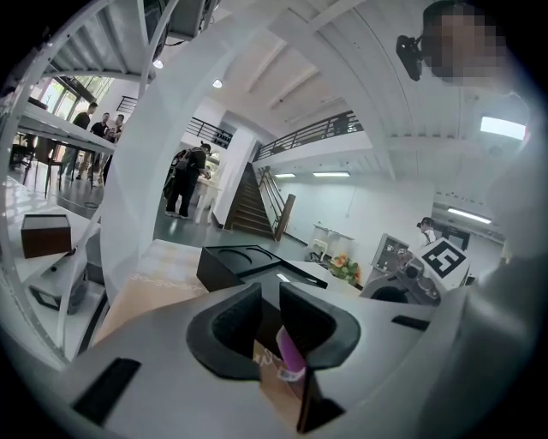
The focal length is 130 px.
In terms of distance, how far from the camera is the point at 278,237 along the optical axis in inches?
132.65

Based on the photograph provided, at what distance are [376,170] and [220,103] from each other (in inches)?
245.10

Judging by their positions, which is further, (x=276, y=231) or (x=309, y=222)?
(x=309, y=222)

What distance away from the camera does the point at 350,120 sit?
242.4 cm

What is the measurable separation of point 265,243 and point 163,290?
2639mm

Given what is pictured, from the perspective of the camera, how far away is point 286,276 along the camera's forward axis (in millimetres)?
308

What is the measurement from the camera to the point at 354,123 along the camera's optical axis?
2286 millimetres

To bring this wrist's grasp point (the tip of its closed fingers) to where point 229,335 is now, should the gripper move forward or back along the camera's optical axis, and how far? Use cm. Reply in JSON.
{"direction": "back", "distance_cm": 4.6}

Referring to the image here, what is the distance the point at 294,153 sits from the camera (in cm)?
357.0

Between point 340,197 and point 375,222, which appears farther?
point 340,197

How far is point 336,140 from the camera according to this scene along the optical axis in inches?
95.37

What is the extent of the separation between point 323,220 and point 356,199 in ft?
3.563

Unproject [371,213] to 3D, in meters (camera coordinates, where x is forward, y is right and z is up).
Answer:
(2.636, 2.381, 0.146)

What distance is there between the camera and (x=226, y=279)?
214 millimetres

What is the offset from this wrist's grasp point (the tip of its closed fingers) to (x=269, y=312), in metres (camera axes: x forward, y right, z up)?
(0.053, -0.010, -0.079)

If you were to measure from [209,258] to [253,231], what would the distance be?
2.917 m

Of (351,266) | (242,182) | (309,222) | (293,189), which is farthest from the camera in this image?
(293,189)

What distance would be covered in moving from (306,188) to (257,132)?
3571mm

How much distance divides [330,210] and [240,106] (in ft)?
18.008

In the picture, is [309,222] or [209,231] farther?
[309,222]

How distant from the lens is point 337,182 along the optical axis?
3.468 meters

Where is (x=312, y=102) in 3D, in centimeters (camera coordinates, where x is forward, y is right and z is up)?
(363.8, 152.5, 428.6)

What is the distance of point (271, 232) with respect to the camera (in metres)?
3.476

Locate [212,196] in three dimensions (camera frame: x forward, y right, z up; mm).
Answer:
(2479, -1182, 473)

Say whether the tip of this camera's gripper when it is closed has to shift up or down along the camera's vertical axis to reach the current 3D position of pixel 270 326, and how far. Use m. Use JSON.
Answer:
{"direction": "down", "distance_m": 0.102}

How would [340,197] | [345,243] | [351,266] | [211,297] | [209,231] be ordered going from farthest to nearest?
[340,197], [345,243], [209,231], [351,266], [211,297]

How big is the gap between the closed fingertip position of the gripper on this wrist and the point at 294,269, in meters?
0.268
